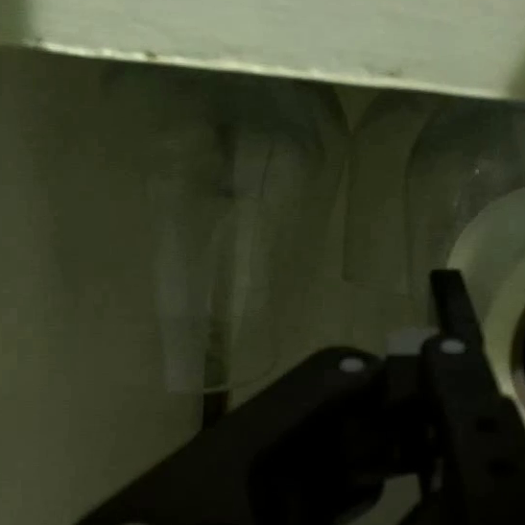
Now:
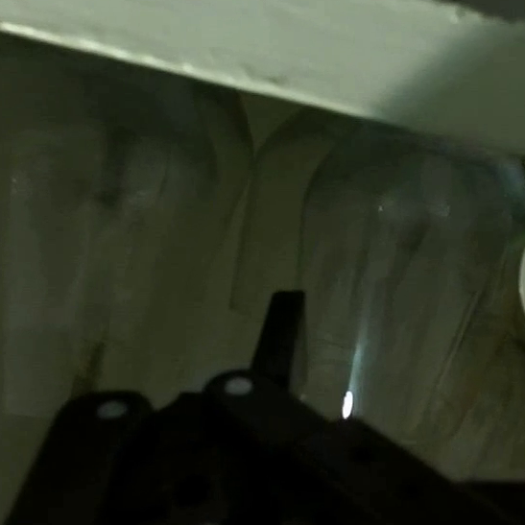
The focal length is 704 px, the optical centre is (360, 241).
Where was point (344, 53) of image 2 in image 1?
[452, 40]
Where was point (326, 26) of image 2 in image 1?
[434, 19]
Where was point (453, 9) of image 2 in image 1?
out of view
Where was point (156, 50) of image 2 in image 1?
[288, 61]
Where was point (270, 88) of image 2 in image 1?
[389, 81]
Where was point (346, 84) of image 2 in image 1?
[457, 68]
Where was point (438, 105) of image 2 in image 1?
out of view
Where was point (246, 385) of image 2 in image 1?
on the gripper
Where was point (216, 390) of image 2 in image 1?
on the gripper
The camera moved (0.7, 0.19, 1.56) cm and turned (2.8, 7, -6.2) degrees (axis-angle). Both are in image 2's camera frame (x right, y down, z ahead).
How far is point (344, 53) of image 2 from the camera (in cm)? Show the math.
In image 1: (452, 40)
Lens distortion: small
With the camera's turn undone = (452, 40) rotated by (-2.8, -7, 6.2) degrees = (384, 85)
Parallax in x = 384 - 344 = 40 px
Pixels from centre = 384 - 360 = 24 px
Depth = (focal length * move right - pixels from centre * move ahead) / parallax = (704 * 0.7 - 24 * 1.56) / 40 = (492.8 - 37.44) / 40 = 455.36 / 40 = 11.4 cm
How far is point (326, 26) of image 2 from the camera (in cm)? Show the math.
In image 1: (434, 19)
Lens distortion: small
With the camera's turn undone = (434, 19) rotated by (-2.8, -7, 6.2) degrees = (369, 62)
Parallax in x = 369 - 326 = 43 px
Pixels from centre = 369 - 360 = 9 px
Depth = (focal length * move right - pixels from centre * move ahead) / parallax = (704 * 0.7 - 9 * 1.56) / 43 = (492.8 - 14.04) / 43 = 478.76 / 43 = 11.1 cm
